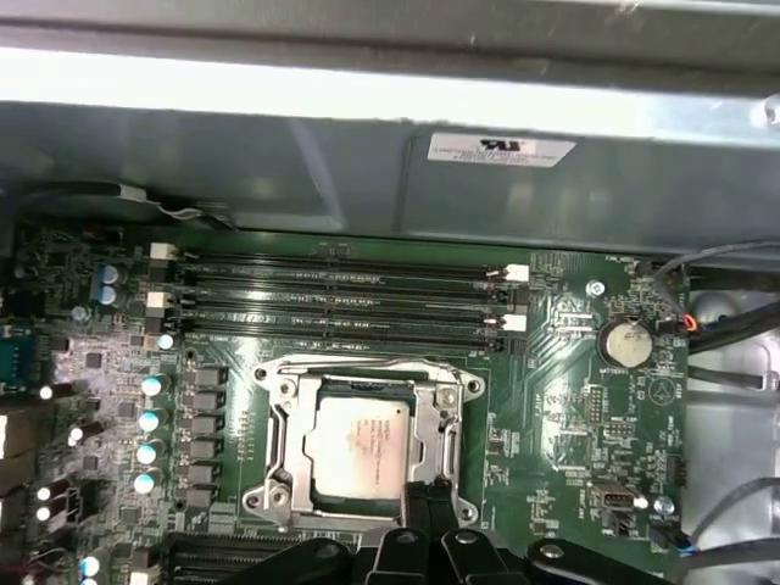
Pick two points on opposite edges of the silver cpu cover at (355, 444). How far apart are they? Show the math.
True size ≈ 8.2 cm
Edges: (268, 440), (459, 449)
Size in the image = √((459 − 268)² + (449 − 440)²) = 191 px
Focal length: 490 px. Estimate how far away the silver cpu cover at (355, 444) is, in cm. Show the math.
Depth = focal length × true size / size in the image = 490 × 8.2 / 191 = 21.0 cm
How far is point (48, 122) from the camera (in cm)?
11.7
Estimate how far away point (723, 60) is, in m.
0.067
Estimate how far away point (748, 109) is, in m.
0.068
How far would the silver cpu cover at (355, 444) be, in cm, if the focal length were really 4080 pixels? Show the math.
Depth = focal length × true size / size in the image = 4080 × 8.2 / 191 = 175.2 cm
